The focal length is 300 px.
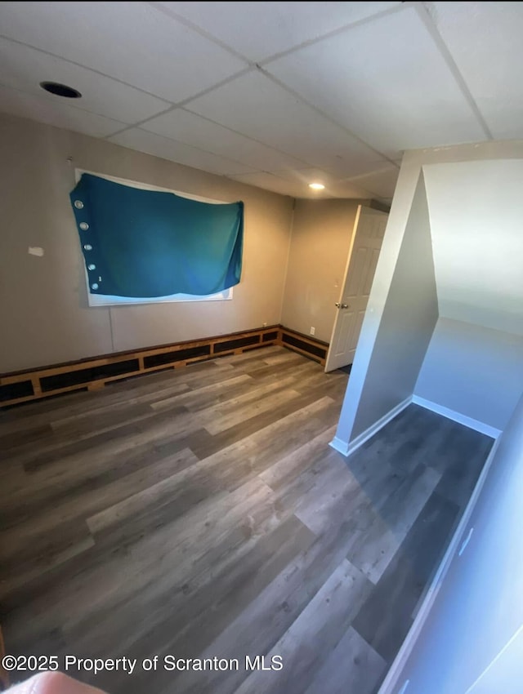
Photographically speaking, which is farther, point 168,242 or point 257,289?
point 257,289

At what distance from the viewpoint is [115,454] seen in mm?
2129

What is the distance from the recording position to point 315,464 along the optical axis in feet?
7.33

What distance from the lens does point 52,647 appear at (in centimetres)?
120

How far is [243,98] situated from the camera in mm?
1354

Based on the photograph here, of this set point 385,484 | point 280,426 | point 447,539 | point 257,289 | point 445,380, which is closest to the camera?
point 447,539

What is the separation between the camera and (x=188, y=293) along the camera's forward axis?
331 cm

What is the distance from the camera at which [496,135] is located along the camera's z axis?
143cm

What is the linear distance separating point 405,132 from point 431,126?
12 centimetres

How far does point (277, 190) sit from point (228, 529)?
135 inches

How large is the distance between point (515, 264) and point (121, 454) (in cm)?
293

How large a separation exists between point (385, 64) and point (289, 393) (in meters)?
2.62

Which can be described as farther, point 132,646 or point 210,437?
point 210,437

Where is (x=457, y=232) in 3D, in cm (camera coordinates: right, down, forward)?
(130, -76, 200)

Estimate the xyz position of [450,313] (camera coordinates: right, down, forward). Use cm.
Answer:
(185, -33, 295)

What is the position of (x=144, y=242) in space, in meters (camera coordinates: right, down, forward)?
(-1.09, -0.97, 2.81)

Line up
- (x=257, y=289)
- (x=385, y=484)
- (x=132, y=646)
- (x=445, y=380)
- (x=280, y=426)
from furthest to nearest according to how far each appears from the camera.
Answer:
(x=257, y=289) > (x=445, y=380) > (x=280, y=426) > (x=385, y=484) > (x=132, y=646)

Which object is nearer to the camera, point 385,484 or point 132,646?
point 132,646

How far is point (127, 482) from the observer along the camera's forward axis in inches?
76.0

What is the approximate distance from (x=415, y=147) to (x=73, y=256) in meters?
2.58

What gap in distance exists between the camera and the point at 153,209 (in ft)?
9.14

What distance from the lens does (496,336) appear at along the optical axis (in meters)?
2.79

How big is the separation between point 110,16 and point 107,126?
132 cm
